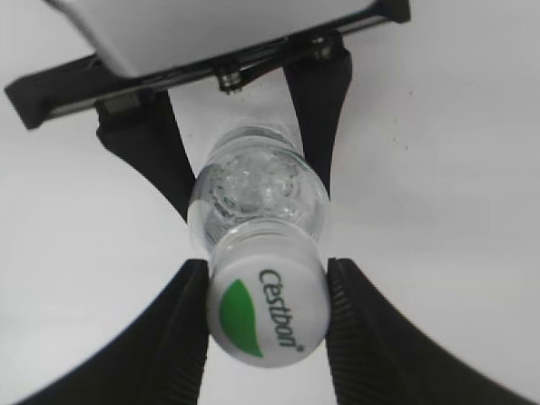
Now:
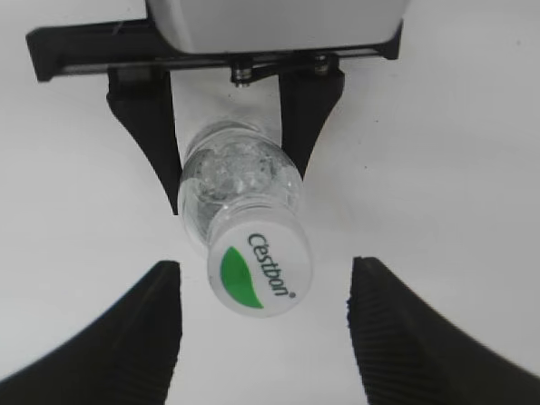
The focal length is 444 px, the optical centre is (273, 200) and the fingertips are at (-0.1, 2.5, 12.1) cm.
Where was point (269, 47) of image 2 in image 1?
[234, 47]
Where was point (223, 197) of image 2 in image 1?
[235, 217]
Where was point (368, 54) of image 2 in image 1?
[374, 23]
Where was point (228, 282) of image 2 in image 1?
[227, 323]
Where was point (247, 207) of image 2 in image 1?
[254, 234]
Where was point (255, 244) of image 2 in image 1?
[267, 282]
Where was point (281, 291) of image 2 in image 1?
[288, 341]
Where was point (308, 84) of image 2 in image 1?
[311, 75]
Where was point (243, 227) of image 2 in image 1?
[248, 261]
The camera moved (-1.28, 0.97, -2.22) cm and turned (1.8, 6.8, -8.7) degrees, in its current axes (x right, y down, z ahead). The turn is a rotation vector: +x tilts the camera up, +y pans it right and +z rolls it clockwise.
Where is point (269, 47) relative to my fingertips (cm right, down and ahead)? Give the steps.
Same point in image 1: (234, 47)
Lens distortion: small
Without the rotation = (234, 47) rotated by (-1.8, -6.8, 8.7) degrees = (204, 52)
Disparity in x = 204 - 269 = -65 px
Pixels from centre = 204 - 273 = -69 px
Depth = (focal length · move right - pixels from centre · move ahead) / disparity = (444 · (-1.28) - (-69) · (-2.22)) / (-65) = (-568.32 - 153.18) / (-65) = -721.5 / (-65) = 11.1 cm
Right of the camera = (x - centre x) · depth / focal length = (269 - 273) · 11.1 / 444 = -0.1 cm
Down from the camera = (y - centre y) · depth / focal length = (47 - 200) · 11.1 / 444 = -3.8 cm
From the fingertips = (right, down, depth) - fingertips = (-0.1, -3.8, 11.1) - (-0.1, 2.5, 12.1) = (0.0, -6.3, -1.0) cm
Is that point where the fingertips would close? no
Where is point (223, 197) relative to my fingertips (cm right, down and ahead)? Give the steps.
Same point in image 1: (235, 217)
Lens distortion: small
Without the rotation = (235, 217) rotated by (-1.8, -6.8, 8.7) degrees = (178, 221)
Disparity in x = 178 - 223 = -45 px
Pixels from centre = 178 - 273 = -95 px
Depth = (focal length · move right - pixels from centre · move ahead) / disparity = (444 · (-1.28) - (-95) · (-2.22)) / (-45) = (-568.32 - 210.9) / (-45) = -779.22 / (-45) = 17.3 cm
Right of the camera = (x - centre x) · depth / focal length = (223 - 273) · 17.3 / 444 = -1.9 cm
Down from the camera = (y - centre y) · depth / focal length = (197 - 200) · 17.3 / 444 = -0.1 cm
From the fingertips = (right, down, depth) - fingertips = (-1.9, -0.1, 17.3) - (-0.1, 2.5, 12.1) = (-1.8, -2.6, 5.2) cm
Is that point where the fingertips would close? no
